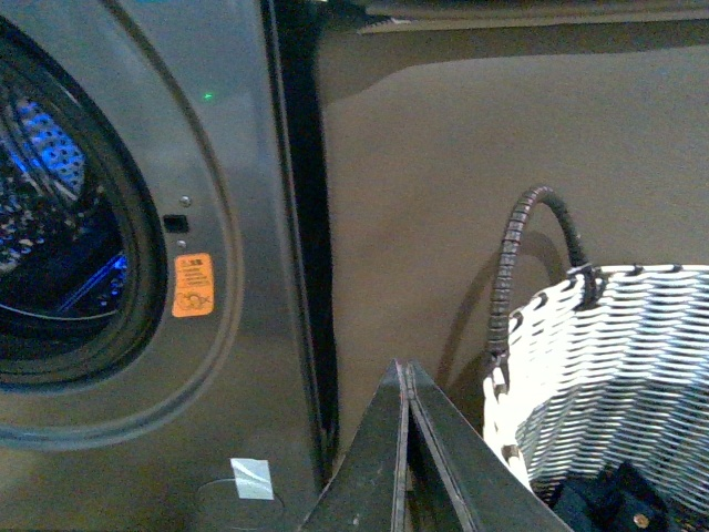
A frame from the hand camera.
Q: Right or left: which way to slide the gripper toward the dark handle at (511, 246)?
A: Right, I think.
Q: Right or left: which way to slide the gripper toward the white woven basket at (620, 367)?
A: Right, I think.
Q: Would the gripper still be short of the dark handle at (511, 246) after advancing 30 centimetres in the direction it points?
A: Nope
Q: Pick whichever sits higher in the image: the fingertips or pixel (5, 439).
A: The fingertips are higher in the image.
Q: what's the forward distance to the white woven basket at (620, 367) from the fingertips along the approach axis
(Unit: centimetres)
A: 17.6 centimetres.
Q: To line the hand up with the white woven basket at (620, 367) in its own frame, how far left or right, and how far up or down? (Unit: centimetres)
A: Shift 19.4 centimetres to the right and 16.0 centimetres down.
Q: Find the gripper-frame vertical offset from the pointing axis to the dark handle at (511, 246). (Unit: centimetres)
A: The TCP, moving up or down in the gripper's own frame to center on the dark handle at (511, 246), needs to go 2.8 centimetres down.
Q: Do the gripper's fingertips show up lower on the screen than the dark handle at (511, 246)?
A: Yep.
